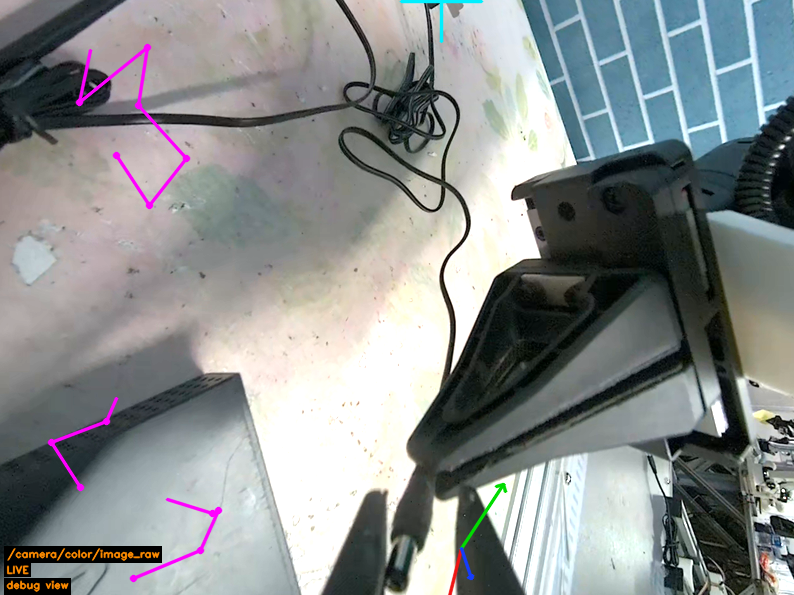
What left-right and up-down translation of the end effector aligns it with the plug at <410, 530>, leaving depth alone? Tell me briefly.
0.1 centimeters left and 1.4 centimeters down.
